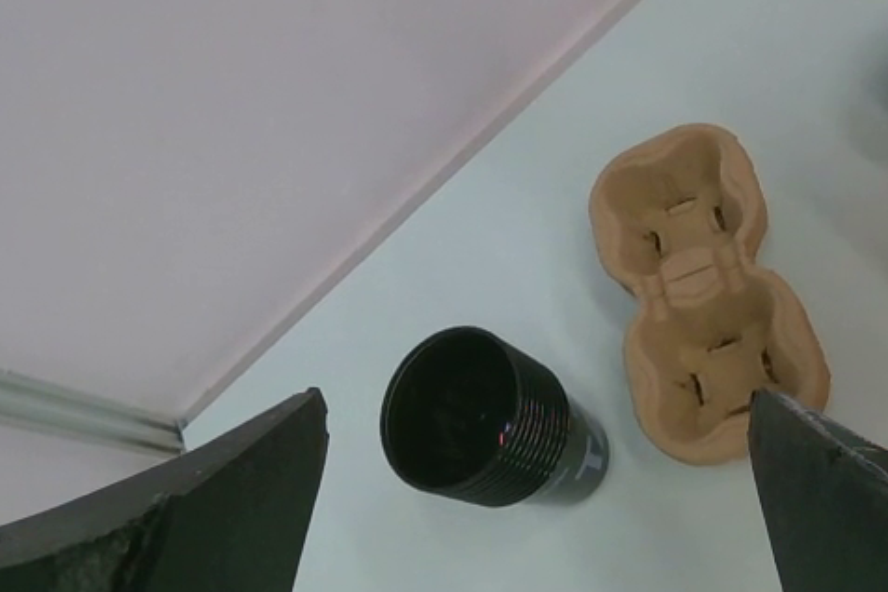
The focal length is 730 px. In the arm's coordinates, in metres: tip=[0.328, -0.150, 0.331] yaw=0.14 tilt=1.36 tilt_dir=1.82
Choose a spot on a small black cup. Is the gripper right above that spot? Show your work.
Small black cup: pixel (481, 427)
Where the gripper would land: (814, 573)
Offset right in the picture ≈ -0.170 m
Offset up in the picture ≈ 0.090 m
Picture right, in the arm's axes = (cos(yaw), sin(yaw)) = (cos(0.14), sin(0.14)) = (0.990, 0.140)
Picture up, in the arm's axes = (-sin(yaw), cos(yaw)) = (-0.140, 0.990)
Move = offset right · picture right + offset up · picture up = -0.170 · (0.990, 0.140) + 0.090 · (-0.140, 0.990) = (-0.181, 0.065) m
Target = tip + move = (0.328, -0.150) + (-0.181, 0.065) = (0.147, -0.085) m
Distance to move = √((-0.181)² + 0.065²) = 0.192 m
Lined up (within 0.02 m)? 0.192 ≥ 0.02, so no
